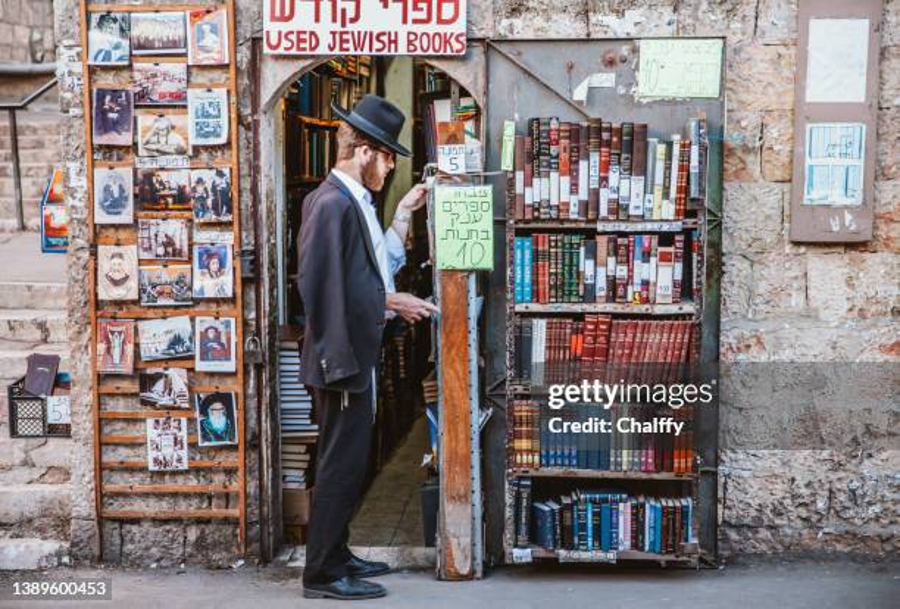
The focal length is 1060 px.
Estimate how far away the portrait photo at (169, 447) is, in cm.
511.3
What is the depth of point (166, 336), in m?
5.07
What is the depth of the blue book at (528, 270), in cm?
478.9
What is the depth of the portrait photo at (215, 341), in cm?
505.1
